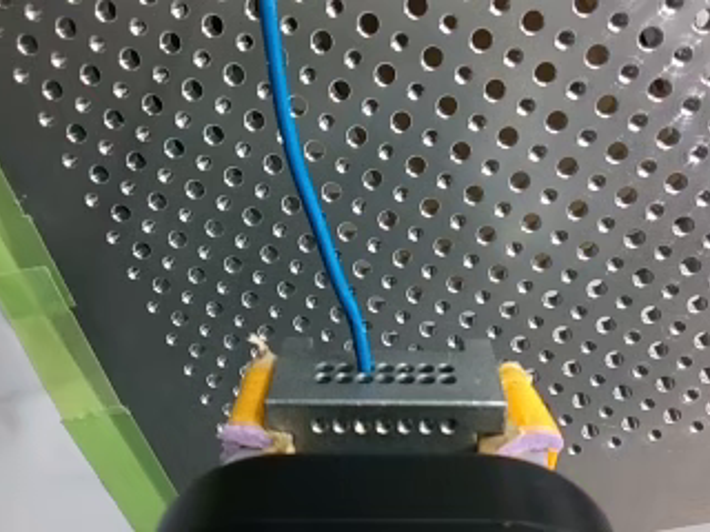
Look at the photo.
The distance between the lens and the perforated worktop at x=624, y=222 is 11 in.
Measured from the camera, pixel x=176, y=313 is 14 in away.
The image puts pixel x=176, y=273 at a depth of 13 in.
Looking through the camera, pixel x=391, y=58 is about 11 in away.
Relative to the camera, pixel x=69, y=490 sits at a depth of 16 in.
